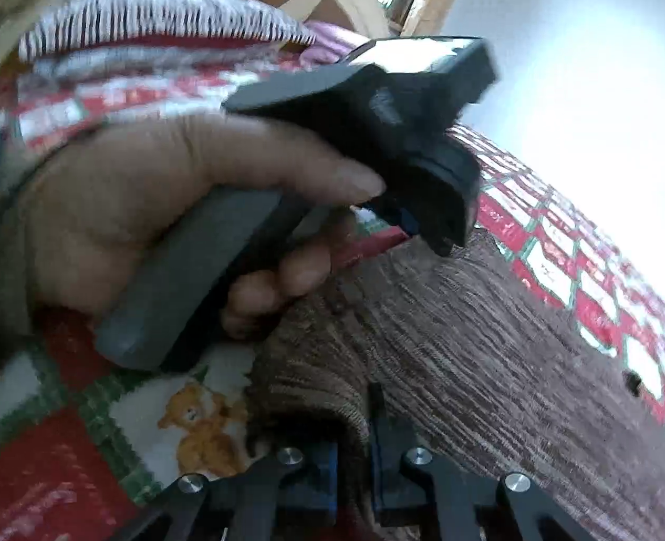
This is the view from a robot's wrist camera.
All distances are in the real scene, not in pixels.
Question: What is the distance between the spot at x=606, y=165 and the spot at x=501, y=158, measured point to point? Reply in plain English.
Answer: My estimate is 1303 millimeters.

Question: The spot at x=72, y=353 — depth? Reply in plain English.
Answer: 94 millimeters or so.

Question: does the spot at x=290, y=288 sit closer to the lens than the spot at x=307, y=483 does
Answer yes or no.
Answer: No

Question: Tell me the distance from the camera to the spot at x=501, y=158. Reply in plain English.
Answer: Around 783 millimeters.

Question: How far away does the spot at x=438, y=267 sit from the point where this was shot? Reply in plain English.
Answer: It's roughly 191 millimeters from the lens.

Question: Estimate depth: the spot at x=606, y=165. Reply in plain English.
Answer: 1325 millimeters from the camera.

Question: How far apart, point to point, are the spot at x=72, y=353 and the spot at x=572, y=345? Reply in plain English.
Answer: That's roughly 297 millimeters.

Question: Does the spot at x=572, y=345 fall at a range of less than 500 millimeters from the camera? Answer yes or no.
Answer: Yes

